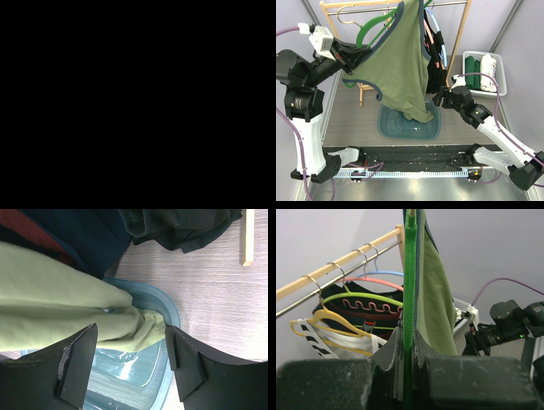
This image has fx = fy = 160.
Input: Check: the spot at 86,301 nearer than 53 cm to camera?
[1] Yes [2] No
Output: [1]
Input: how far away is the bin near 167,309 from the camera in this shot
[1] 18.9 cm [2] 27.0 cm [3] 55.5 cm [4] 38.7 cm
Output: [2]
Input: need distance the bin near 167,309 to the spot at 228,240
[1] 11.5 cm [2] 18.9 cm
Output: [2]
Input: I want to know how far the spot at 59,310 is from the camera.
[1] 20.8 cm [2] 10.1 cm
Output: [1]
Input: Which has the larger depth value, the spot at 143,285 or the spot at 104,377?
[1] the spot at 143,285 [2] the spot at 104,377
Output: [2]
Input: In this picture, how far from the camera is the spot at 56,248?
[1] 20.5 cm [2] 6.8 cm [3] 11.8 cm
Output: [1]
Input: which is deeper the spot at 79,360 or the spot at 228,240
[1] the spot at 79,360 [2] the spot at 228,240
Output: [2]
